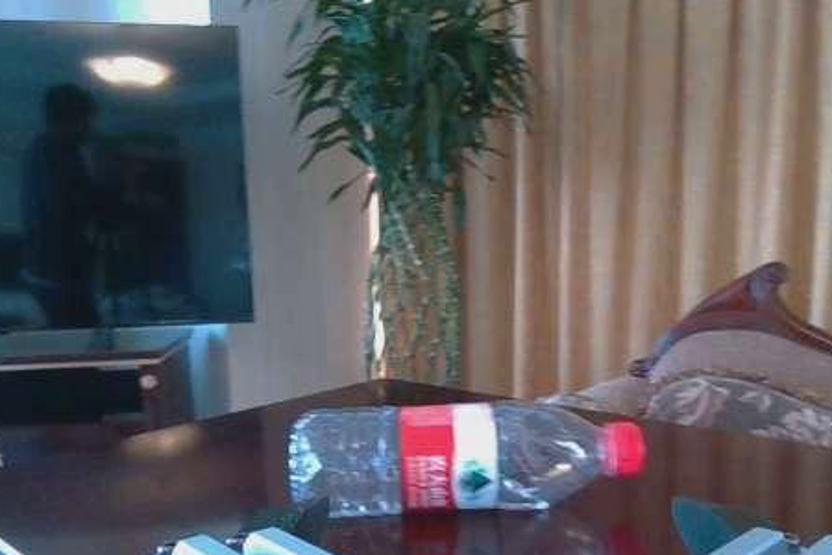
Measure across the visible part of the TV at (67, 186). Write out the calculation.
True size: about 91.6 cm
Endpoints: (67, 23), (67, 328)
Apparent size = 328 - 23 = 305 px
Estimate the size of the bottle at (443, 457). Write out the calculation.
True size: about 20.8 cm
Endpoints: (289, 464), (643, 450)
Apparent size = sqrt((643 - 289)^2 + (464 - 450)^2) = 354 px
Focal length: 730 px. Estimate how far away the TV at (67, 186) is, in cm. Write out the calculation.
Depth = focal length * true size / apparent size = 730 * 91.6 / 305 = 219.2 cm
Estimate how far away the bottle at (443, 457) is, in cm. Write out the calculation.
Depth = focal length * true size / apparent size = 730 * 20.8 / 354 = 42.9 cm
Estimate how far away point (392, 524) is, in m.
0.41
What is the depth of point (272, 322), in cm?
275.4
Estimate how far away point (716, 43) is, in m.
2.18
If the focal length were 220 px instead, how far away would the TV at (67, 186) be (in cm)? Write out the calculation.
Depth = focal length * true size / apparent size = 220 * 91.6 / 305 = 66.1 cm
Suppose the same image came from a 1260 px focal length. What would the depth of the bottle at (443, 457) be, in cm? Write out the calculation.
Depth = focal length * true size / apparent size = 1260 * 20.8 / 354 = 74.0 cm
